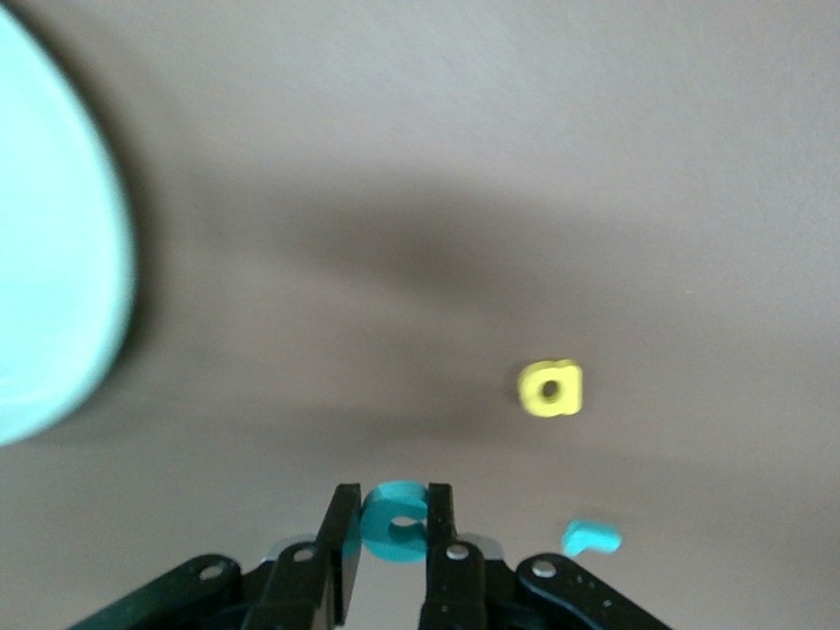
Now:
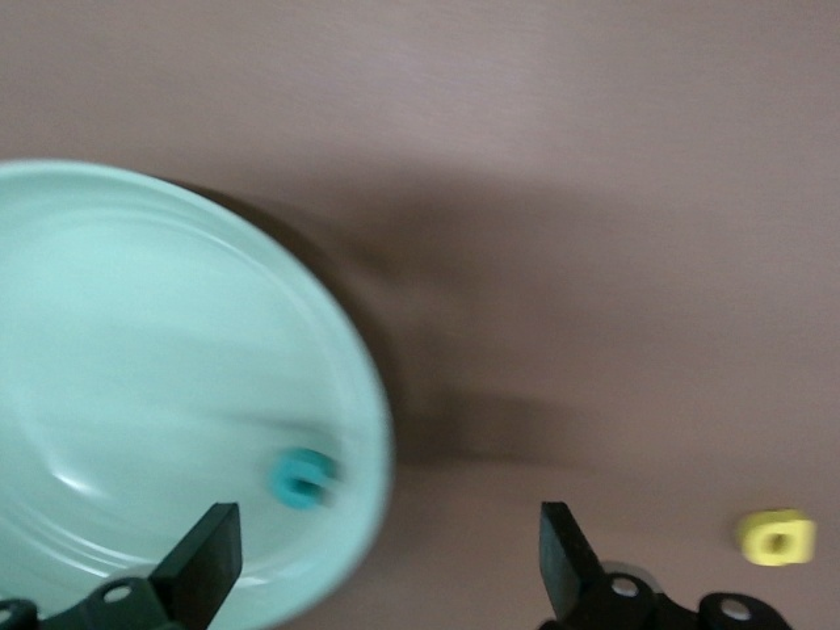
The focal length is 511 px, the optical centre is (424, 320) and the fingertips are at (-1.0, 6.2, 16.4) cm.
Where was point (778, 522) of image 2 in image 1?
[553, 368]
